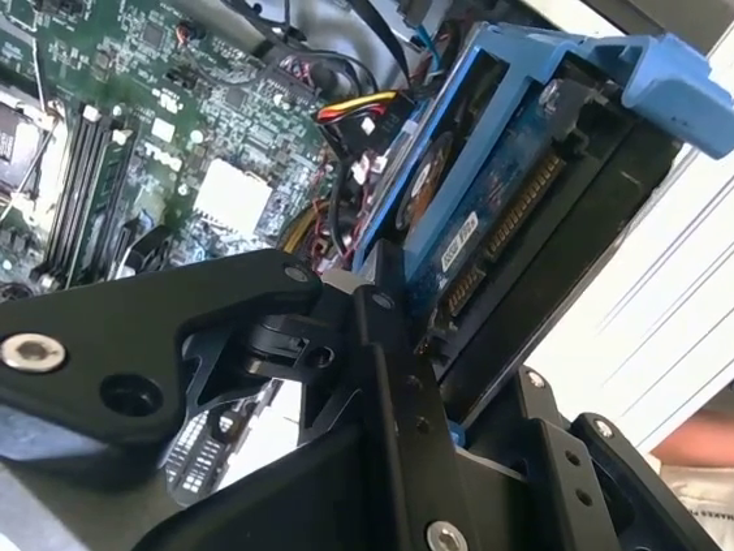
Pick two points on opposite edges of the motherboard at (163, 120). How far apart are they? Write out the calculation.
Real size ~ 17.5 cm
Endpoints: (67, 137), (315, 95)
Apparent size = sqrt((315 - 67)**2 + (137 - 95)**2) = 252 px
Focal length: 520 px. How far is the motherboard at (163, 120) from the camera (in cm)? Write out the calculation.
Depth = focal length * real size / apparent size = 520 * 17.5 / 252 = 36.1 cm
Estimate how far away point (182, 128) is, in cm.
34.8
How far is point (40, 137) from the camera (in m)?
0.353
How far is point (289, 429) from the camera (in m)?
0.289
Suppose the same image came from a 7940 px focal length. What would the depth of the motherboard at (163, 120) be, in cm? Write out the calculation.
Depth = focal length * real size / apparent size = 7940 * 17.5 / 252 = 551.4 cm
